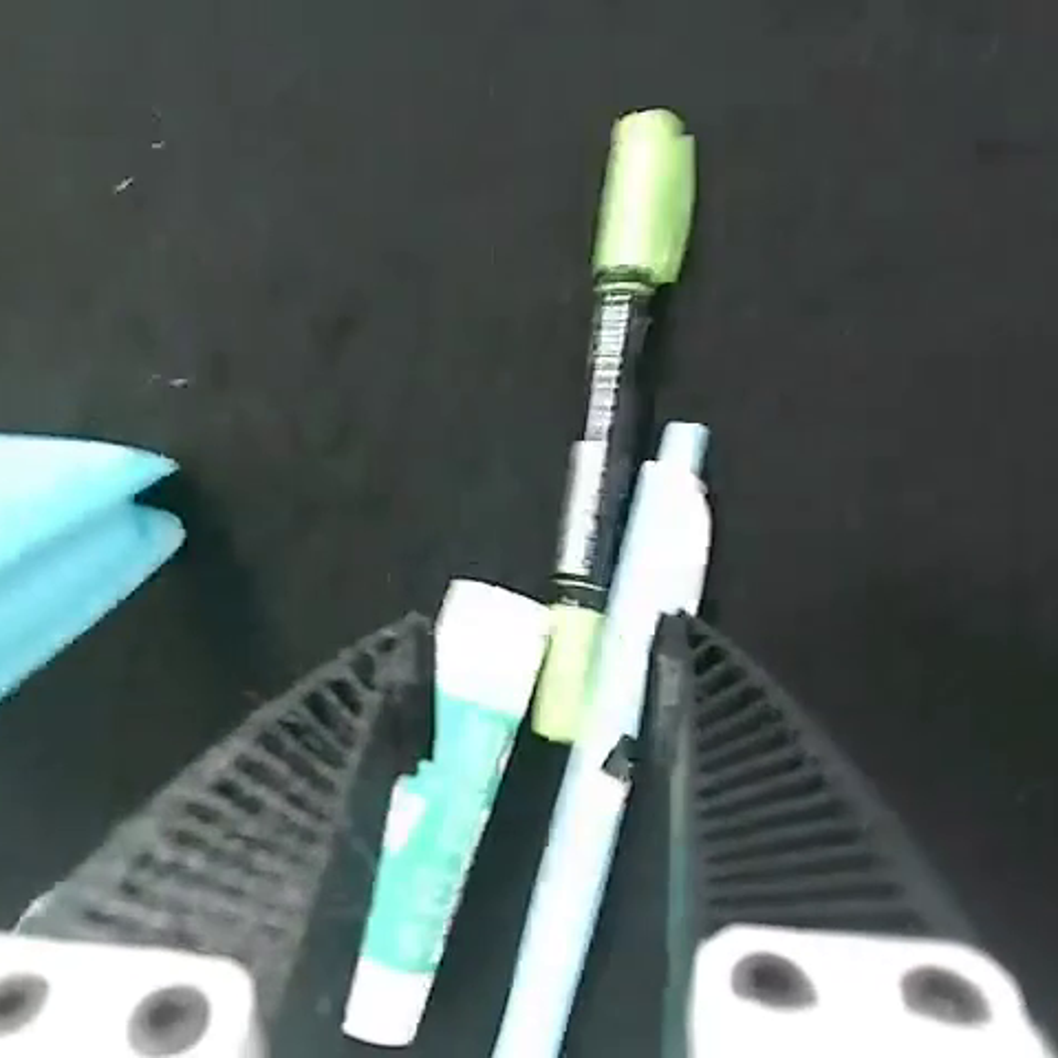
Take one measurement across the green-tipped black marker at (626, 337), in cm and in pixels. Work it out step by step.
Physical size ≈ 13.1 cm
Opposite edges: (564, 740), (661, 111)
Apparent size = sqrt((661 - 564)^2 + (740 - 111)^2) = 636 px
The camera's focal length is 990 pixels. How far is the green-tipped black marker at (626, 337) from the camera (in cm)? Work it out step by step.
Distance from the camera = focal length * physical size / apparent size = 990 * 13.1 / 636 = 20.4 cm
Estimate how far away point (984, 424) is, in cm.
19.5
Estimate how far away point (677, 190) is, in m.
0.208
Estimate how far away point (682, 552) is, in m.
0.189
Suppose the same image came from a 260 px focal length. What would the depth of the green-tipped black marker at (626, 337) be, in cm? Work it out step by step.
Distance from the camera = focal length * physical size / apparent size = 260 * 13.1 / 636 = 5.4 cm
